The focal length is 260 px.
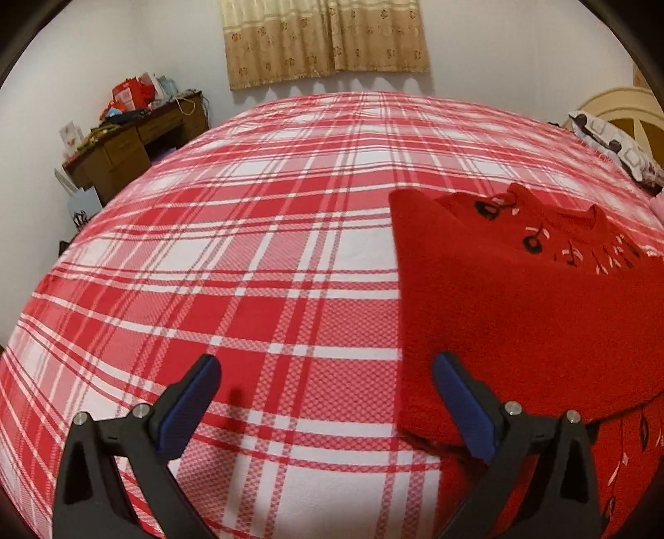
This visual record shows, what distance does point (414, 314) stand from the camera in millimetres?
125

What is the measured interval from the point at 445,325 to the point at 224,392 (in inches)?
4.73

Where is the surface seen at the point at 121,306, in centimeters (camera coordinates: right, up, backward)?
(-18.0, -2.1, -17.2)

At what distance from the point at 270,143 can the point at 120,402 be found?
0.422 meters

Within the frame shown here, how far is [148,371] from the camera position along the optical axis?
13.0cm

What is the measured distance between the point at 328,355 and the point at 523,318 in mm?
110

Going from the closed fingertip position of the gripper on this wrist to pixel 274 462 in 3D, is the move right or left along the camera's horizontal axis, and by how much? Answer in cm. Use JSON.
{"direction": "left", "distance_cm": 2.3}

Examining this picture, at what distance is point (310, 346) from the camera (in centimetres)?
13.4

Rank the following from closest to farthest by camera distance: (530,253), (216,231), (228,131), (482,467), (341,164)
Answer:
(482,467) < (530,253) < (216,231) < (341,164) < (228,131)

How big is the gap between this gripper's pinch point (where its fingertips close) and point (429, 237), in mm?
90

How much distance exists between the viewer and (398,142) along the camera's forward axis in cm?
33.0

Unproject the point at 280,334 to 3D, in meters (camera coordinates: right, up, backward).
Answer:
(-0.025, -0.030, -0.141)

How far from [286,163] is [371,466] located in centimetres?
33.3

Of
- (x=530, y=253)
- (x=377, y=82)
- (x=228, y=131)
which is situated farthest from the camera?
(x=377, y=82)

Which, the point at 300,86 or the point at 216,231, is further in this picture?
the point at 300,86

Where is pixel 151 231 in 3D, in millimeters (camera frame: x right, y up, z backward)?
(-201, 59, -241)

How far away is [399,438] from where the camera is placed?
9.5 cm

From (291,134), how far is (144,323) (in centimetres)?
40.9

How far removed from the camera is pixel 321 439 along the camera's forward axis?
10.0cm

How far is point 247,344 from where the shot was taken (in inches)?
5.47

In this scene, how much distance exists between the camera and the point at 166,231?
0.236 m

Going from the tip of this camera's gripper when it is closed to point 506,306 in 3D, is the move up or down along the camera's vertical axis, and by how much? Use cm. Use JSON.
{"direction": "up", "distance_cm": 2.2}

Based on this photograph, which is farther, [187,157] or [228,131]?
[228,131]

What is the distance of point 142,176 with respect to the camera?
0.418m

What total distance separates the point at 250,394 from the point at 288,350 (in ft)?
0.105

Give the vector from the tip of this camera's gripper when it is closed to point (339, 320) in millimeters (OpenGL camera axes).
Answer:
(9, 13, -13)

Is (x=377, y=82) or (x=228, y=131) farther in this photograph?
(x=377, y=82)
